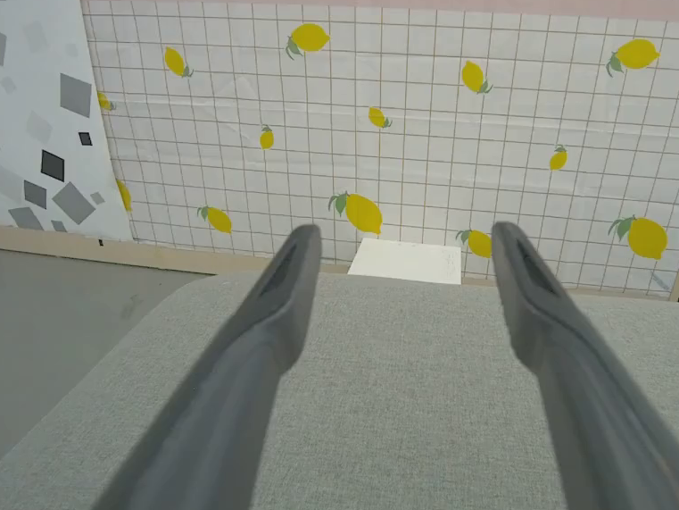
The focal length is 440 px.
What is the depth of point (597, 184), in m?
0.863
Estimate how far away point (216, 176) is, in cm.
97.9
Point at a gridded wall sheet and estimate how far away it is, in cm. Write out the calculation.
Location: (479, 118)
Endpoints: (401, 239), (417, 9)
Span in pixels = sqrt((417 - 401)**2 + (239 - 9)**2) = 231 px
Physical span ~ 46.6 cm
Depth = focal length * physical span / span in pixels = 440 * 46.6 / 231 = 88.8 cm
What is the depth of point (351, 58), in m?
0.833
